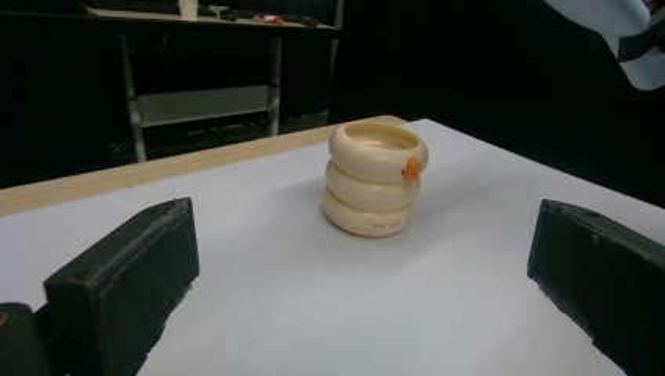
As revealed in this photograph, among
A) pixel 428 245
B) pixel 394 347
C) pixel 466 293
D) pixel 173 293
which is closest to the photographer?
pixel 173 293

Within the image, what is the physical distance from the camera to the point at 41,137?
1.207m

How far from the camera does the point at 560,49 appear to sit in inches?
40.82

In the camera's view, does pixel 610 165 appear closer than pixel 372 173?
No

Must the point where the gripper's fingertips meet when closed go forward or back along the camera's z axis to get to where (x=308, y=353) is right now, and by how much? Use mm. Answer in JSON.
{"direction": "forward", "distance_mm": 126}

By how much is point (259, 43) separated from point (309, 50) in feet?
1.616

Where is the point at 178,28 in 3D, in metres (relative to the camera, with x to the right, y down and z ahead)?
(-0.450, -0.464, 0.984)

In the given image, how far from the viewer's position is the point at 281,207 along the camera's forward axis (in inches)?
15.40

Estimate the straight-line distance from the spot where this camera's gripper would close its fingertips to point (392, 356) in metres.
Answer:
0.179

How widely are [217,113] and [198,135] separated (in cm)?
36.8

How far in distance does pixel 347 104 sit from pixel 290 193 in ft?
4.493

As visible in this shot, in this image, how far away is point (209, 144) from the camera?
77.02 inches

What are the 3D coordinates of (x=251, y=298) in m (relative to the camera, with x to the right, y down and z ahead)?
(-0.066, 0.089, 0.275)

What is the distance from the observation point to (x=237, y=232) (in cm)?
34.3

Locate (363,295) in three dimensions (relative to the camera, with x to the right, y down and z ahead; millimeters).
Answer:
(26, 92, 292)

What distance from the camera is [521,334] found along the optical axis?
0.278m

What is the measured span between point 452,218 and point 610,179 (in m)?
0.918

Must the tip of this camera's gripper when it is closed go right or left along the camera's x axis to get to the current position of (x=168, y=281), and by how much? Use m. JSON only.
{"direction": "left", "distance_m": 0.045}

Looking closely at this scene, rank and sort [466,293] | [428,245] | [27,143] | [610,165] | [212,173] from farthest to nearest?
[27,143] → [610,165] → [212,173] → [428,245] → [466,293]

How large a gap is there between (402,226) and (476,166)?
10.60 inches

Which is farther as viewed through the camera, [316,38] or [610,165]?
[316,38]

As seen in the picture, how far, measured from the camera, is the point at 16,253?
28.3 centimetres

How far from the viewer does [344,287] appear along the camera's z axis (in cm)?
29.8

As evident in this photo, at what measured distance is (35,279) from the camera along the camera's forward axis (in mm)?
262

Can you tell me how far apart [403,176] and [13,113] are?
1.431 meters

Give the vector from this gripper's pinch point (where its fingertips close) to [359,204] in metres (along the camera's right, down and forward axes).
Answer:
(0.017, 0.009, 0.224)

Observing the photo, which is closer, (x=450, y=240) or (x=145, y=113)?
(x=450, y=240)
